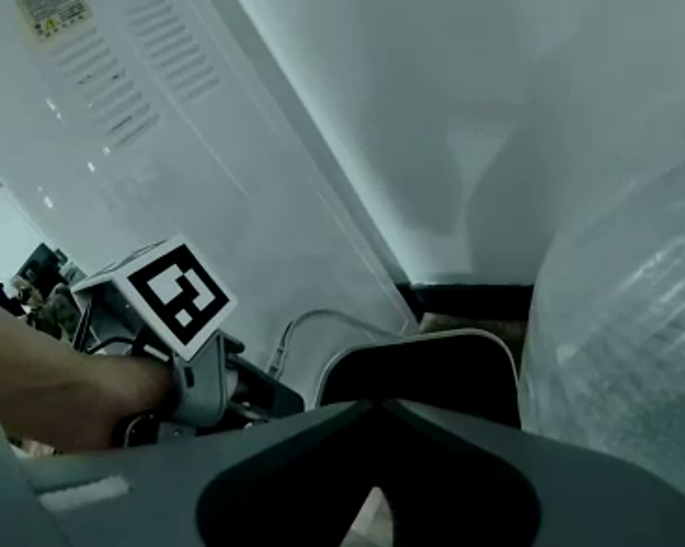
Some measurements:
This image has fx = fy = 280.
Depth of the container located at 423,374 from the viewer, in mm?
325 mm

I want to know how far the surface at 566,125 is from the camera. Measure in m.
0.189 m

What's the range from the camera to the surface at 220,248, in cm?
28.1 cm

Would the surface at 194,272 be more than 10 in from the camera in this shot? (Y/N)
N

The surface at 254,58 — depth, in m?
0.268 m

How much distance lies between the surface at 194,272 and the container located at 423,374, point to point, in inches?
10.8 in

